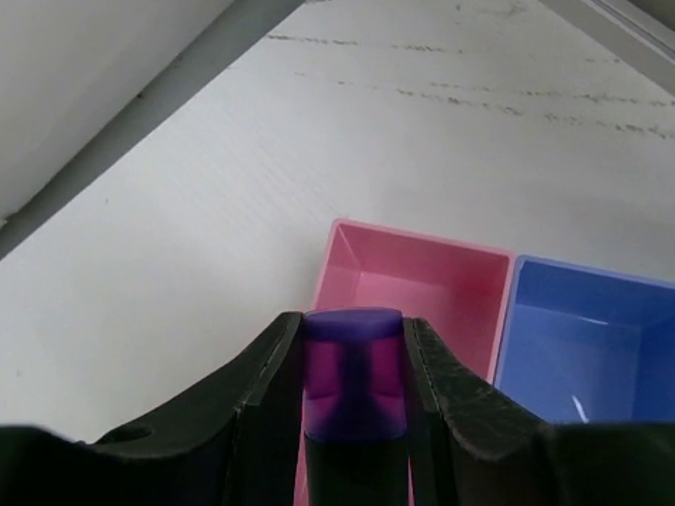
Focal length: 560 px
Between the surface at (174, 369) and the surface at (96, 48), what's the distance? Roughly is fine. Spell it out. two hundred twelve millimetres
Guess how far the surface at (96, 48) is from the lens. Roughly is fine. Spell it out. three hundred sixty-six millimetres
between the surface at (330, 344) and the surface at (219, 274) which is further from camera the surface at (219, 274)
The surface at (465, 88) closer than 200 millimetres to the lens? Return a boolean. false
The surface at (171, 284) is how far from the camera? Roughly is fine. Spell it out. three hundred seventeen millimetres
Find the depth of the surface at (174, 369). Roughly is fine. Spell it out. three hundred one millimetres
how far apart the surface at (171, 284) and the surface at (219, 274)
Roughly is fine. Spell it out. twenty-nine millimetres
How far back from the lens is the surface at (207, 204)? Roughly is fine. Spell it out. three hundred twenty-nine millimetres
